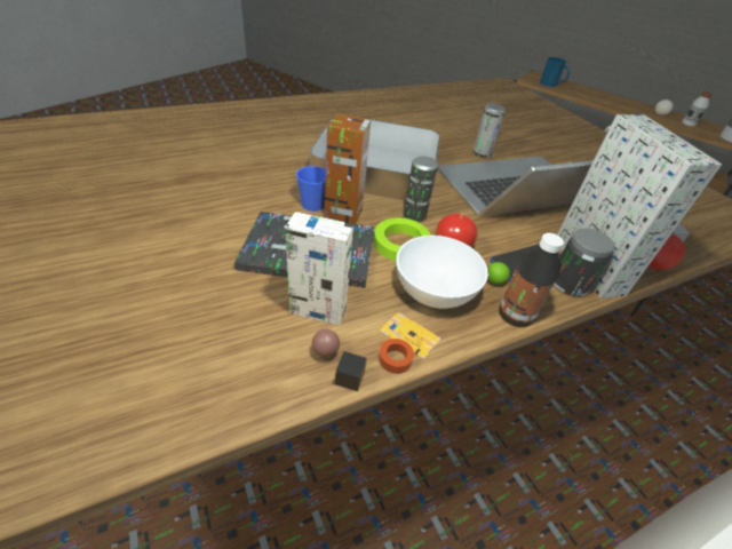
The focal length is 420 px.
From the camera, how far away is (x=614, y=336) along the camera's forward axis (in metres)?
1.930

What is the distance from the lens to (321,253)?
0.598 meters

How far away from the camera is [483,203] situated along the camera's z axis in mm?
985

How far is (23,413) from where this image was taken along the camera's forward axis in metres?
0.543

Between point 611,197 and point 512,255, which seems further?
point 512,255

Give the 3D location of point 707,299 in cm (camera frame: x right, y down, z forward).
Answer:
(175.8, 12.7, 217.9)

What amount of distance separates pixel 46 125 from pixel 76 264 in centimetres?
60.5

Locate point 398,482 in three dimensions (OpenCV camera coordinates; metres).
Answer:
(0.106, 0.676, 1.379)

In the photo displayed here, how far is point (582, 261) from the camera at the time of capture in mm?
739

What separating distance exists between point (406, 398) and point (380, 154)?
36.55 inches

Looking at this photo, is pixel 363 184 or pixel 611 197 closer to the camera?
pixel 611 197

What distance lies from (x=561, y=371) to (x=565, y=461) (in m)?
0.396

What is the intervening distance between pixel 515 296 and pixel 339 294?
29.0cm

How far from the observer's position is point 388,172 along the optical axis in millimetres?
944

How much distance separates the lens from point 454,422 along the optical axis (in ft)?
5.087

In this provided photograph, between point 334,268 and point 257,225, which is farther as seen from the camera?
point 257,225

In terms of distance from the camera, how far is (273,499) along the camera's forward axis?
51.54 inches

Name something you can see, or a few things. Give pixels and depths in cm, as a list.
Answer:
- ball [326, 343]: 61.8 cm
- bottle [532, 283]: 65.9 cm
- cube [350, 371]: 59.0 cm
- laptop [522, 193]: 87.1 cm
